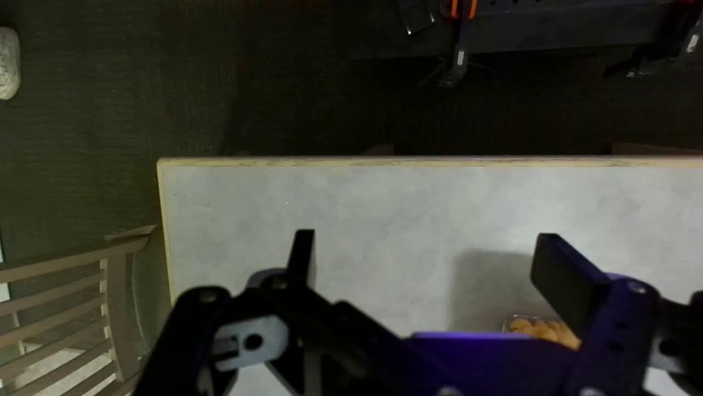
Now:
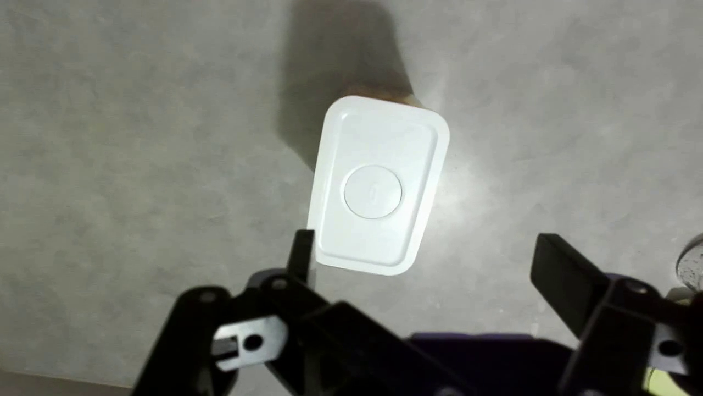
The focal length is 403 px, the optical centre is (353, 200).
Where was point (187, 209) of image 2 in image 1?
out of view
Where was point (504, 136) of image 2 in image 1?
hidden
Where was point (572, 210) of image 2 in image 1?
out of view
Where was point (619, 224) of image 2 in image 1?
out of view
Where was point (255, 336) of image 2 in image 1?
on the gripper
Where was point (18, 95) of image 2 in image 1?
hidden
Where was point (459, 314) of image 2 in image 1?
out of view
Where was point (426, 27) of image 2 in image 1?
hidden
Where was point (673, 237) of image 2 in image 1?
out of view
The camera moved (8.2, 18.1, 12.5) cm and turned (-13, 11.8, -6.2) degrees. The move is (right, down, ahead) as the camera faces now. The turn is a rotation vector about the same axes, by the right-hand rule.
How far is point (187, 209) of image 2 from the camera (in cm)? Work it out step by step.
Match in image 1: out of view, so can't triangulate
Depth ≈ 54.9 cm
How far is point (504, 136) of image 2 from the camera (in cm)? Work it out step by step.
Match in image 1: hidden, so can't triangulate
Depth ≈ 49.7 cm
